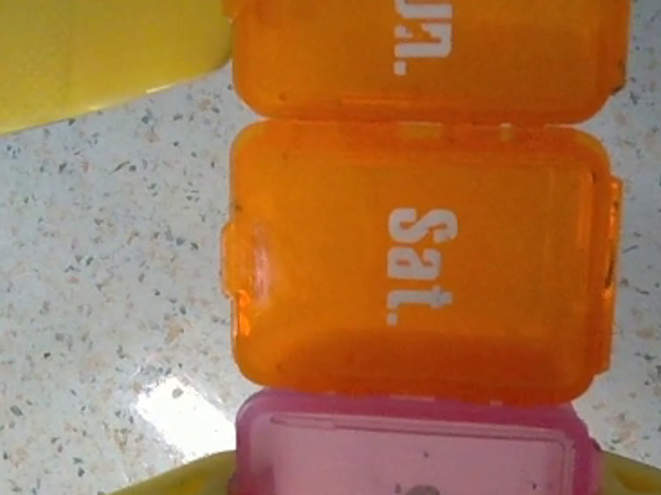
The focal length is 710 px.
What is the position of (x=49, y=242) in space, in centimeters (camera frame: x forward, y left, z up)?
(22.9, 8.7, 0.2)

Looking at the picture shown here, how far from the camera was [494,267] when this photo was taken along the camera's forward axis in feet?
0.23

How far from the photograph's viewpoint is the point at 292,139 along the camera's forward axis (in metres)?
0.07

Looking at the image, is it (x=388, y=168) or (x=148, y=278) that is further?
(x=148, y=278)

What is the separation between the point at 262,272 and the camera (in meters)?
0.07

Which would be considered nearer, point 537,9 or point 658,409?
point 537,9

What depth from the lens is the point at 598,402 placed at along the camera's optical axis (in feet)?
0.56

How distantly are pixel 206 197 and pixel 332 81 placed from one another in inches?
5.75

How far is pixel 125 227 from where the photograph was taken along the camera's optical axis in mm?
221

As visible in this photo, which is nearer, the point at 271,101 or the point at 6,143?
the point at 271,101

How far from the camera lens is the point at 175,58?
3.52 inches

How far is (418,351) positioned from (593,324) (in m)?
0.02

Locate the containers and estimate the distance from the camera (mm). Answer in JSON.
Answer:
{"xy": [420, 260], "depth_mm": 71}

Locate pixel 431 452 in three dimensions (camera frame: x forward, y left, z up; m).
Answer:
(0.073, -0.011, -0.021)

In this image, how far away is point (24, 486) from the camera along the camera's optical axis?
226 mm

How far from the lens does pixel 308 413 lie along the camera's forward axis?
75 millimetres
